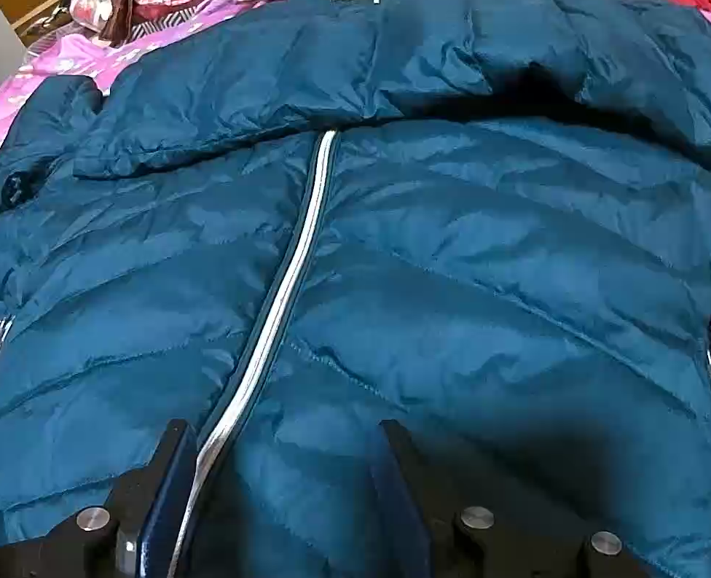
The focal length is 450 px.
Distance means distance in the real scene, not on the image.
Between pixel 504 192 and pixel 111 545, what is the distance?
173 mm

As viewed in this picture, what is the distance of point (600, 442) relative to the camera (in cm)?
10.9

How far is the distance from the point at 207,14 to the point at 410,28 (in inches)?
22.67

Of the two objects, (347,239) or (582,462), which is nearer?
(582,462)

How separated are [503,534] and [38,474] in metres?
0.154

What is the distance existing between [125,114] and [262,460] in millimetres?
300

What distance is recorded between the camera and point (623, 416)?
0.367 ft

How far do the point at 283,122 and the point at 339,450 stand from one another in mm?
179

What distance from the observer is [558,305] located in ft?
0.447

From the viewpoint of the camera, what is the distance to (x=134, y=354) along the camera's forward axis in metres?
0.153

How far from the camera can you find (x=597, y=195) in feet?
0.525

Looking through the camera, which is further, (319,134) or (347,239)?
(319,134)

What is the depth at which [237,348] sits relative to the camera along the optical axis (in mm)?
154

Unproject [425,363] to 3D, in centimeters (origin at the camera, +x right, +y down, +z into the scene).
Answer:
(2.2, 2.2, 13.5)

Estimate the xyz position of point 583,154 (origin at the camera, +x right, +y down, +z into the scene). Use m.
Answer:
(0.105, -0.061, 0.178)

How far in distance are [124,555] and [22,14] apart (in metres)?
1.552

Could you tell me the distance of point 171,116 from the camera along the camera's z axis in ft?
0.910

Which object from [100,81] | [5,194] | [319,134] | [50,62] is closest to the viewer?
[319,134]

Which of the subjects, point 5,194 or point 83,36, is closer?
point 5,194

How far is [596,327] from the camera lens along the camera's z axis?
0.425ft

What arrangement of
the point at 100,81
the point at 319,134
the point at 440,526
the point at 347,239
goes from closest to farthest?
the point at 440,526, the point at 347,239, the point at 319,134, the point at 100,81

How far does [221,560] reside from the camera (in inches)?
4.11

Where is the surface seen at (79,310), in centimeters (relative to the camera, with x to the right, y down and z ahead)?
(-12.1, 0.8, 17.1)
